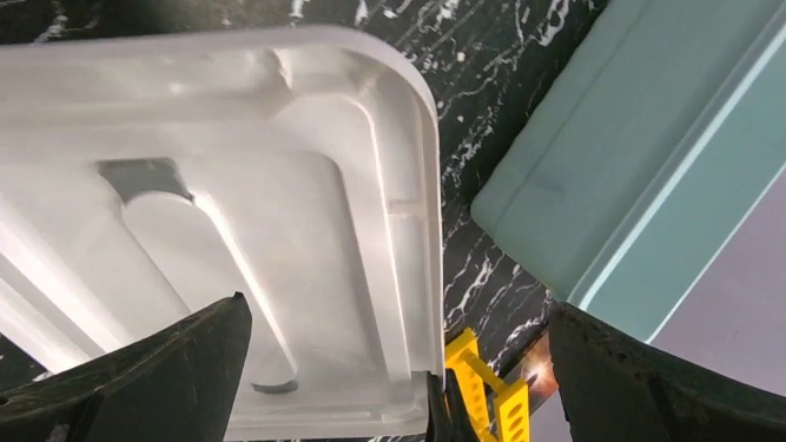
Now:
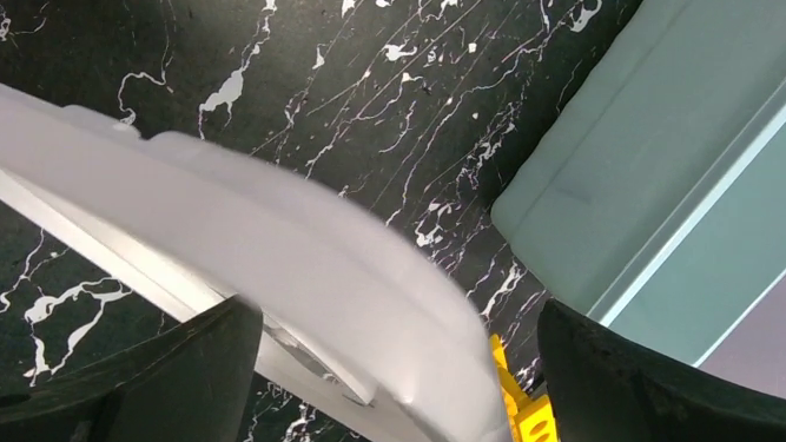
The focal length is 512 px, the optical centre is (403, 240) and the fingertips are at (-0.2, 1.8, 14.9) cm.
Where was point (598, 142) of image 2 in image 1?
[567, 141]
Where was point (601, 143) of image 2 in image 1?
[570, 142]
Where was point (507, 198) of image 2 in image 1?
[486, 194]
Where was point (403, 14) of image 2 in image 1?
[406, 25]
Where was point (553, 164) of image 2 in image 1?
[528, 161]
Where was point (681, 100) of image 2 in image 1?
[638, 104]
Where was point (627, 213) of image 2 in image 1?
[599, 201]
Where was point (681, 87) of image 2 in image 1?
[637, 93]
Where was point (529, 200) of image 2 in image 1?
[510, 193]
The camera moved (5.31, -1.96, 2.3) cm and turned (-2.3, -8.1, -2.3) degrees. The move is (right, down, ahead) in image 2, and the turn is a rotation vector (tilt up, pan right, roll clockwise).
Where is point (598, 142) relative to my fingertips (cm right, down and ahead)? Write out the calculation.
Same point in image 1: (567, 141)
Lens distortion: small
Corrected for the turn = (567, 141) rotated by (2.3, 8.1, 2.3) degrees = (658, 122)
Parallax in x = 658 - 598 = 60 px
Pixels from centre = 658 - 403 = 255 px
Depth = (focal length · move right - pixels from centre · move ahead) / parallax = (512 · 5.31 - 255 · 2.3) / 60 = (2718.72 - 586.5) / 60 = 2132.22 / 60 = 35.5 cm
Right of the camera = (x - centre x) · depth / focal length = (598 - 403) · 35.5 / 512 = 13.5 cm
Down from the camera = (y - centre y) · depth / focal length = (142 - 240) · 35.5 / 512 = -6.8 cm
From the fingertips = (right, down, depth) - fingertips = (13.5, -6.8, 35.5) - (-0.2, 1.8, 14.9) = (13.7, -8.6, 20.6) cm
If I closed now, would that point be between the fingertips? no
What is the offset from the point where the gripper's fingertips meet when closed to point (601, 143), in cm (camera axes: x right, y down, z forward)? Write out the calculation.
Same point in image 1: (570, 142)
Lens distortion: small
Corrected for the turn = (570, 142) rotated by (2.3, 8.1, 2.3) degrees = (661, 123)
Parallax in x = 661 - 601 = 60 px
Pixels from centre = 661 - 403 = 258 px
Depth = (focal length · move right - pixels from centre · move ahead) / parallax = (512 · 5.31 - 258 · 2.3) / 60 = (2718.72 - 593.4) / 60 = 2125.32 / 60 = 35.4 cm
Right of the camera = (x - centre x) · depth / focal length = (601 - 403) · 35.4 / 512 = 13.7 cm
Down from the camera = (y - centre y) · depth / focal length = (143 - 240) · 35.4 / 512 = -6.7 cm
From the fingertips = (right, down, depth) - fingertips = (13.7, -6.7, 35.4) - (-0.2, 1.8, 14.9) = (13.9, -8.5, 20.5) cm
If I closed now, would that point be between the fingertips? no
